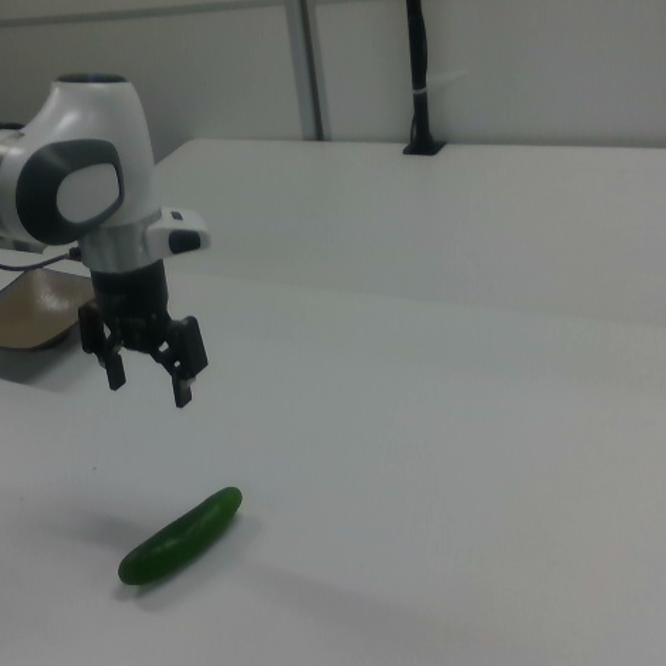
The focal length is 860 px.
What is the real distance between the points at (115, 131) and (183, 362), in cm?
24.5
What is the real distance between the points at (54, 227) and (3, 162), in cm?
6.8
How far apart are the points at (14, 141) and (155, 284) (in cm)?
20.4
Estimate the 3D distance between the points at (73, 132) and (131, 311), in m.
0.20
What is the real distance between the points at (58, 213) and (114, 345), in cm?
22.8
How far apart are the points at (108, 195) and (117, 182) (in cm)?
1.6
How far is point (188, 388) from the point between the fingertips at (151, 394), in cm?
6.0
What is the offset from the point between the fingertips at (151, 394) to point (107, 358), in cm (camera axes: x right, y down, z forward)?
-4.7, -4.0, -0.8
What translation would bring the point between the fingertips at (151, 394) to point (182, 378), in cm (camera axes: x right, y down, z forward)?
3.8, -2.0, -5.0
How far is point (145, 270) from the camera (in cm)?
85.8
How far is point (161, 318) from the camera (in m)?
0.88
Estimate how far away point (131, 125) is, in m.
0.79
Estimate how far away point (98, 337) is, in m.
0.97
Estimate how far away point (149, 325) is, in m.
0.89
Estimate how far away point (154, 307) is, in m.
0.87
